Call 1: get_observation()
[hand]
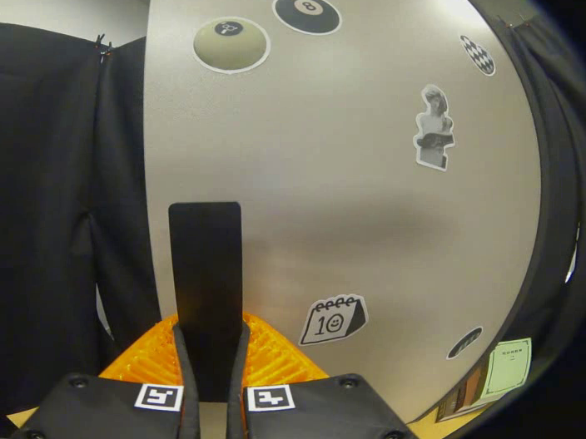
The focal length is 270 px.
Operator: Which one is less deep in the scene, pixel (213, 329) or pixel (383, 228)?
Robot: pixel (213, 329)
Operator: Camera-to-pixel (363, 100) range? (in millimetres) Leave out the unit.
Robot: 152
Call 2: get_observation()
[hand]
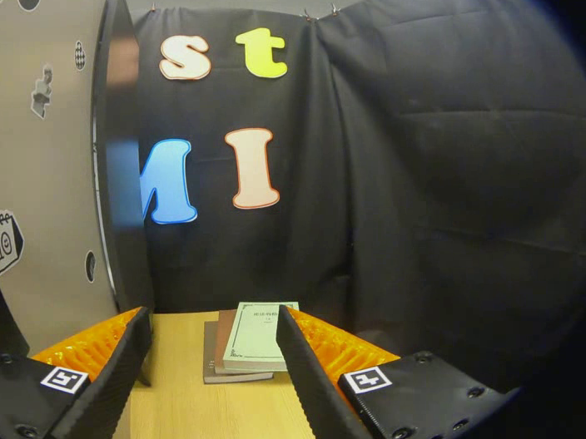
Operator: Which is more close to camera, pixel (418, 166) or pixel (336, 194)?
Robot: pixel (418, 166)
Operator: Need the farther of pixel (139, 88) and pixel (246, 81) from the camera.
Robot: pixel (246, 81)
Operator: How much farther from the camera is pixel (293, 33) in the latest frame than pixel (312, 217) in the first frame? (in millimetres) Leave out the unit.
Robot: 634
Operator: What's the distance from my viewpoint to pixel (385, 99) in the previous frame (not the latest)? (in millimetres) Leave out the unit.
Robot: 154
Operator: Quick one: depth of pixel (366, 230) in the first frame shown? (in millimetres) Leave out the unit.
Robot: 166
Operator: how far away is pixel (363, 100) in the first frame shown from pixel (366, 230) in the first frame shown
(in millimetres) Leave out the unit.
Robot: 93
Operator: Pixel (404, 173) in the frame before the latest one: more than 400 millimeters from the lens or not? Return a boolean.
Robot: False
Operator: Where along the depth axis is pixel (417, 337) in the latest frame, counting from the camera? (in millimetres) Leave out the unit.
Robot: 686
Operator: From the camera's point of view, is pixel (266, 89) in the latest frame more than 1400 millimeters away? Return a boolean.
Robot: False
